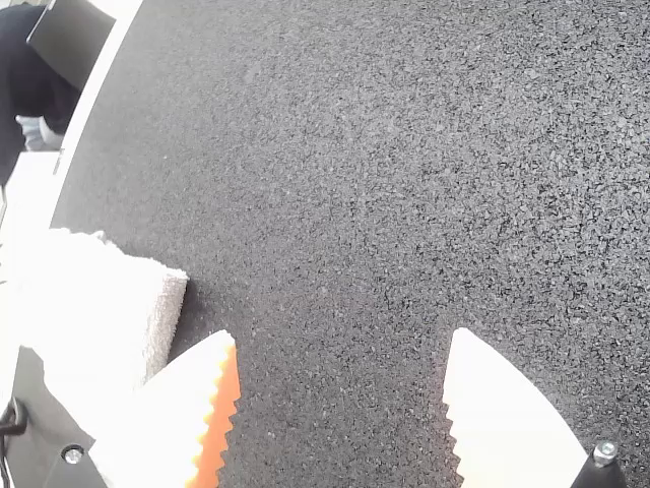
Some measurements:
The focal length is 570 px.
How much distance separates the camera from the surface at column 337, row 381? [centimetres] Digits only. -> 20.6
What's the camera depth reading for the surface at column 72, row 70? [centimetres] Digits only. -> 142.0
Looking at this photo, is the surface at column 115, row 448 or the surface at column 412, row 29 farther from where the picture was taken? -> surface at column 412, row 29
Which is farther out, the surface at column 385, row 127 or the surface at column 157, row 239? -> surface at column 157, row 239
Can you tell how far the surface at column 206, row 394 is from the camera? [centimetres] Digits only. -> 11.8
